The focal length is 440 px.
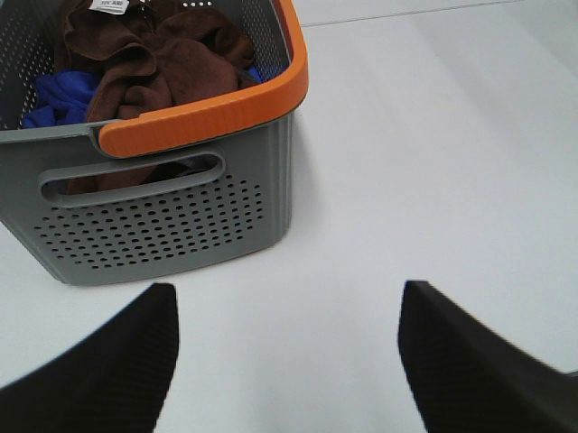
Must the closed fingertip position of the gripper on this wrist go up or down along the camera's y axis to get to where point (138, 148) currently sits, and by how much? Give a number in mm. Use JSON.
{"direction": "up", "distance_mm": 62}

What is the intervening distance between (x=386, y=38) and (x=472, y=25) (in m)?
0.143

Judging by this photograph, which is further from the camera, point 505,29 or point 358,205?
point 505,29

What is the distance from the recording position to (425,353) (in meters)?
0.103

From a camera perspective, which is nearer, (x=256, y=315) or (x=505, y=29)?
(x=256, y=315)

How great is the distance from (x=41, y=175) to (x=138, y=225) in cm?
8.2

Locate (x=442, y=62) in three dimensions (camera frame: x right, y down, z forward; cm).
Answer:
(22.0, -19.1, 64.0)

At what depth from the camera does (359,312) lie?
39.1 cm

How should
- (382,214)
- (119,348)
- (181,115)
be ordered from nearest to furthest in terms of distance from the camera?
(119,348) < (181,115) < (382,214)

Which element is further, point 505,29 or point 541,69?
point 505,29

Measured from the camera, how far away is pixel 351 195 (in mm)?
480

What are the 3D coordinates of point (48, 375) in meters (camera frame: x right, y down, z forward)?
(-0.040, 0.030, 0.074)

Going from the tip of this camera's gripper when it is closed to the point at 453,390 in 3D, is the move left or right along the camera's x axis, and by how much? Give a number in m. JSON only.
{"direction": "right", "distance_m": 0.033}

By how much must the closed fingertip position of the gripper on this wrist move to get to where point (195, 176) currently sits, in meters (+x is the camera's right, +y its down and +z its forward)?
(-0.066, -0.046, 0.202)

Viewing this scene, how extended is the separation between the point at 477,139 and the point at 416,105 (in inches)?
3.48

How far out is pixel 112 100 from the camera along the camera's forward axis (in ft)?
1.357

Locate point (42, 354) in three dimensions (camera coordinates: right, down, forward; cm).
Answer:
(-20.2, 13.0, 37.3)

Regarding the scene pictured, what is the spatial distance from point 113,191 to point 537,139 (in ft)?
1.559

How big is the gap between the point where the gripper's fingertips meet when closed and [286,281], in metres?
0.295

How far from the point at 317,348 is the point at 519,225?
0.242 metres

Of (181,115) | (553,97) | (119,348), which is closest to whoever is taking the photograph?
(119,348)

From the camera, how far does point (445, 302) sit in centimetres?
10.4

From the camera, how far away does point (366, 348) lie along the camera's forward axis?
1.213 feet

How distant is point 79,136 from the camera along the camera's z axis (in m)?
0.263

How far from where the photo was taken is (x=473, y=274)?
16.27 inches

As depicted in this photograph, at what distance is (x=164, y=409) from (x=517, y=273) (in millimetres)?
325

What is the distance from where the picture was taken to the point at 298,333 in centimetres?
37.9
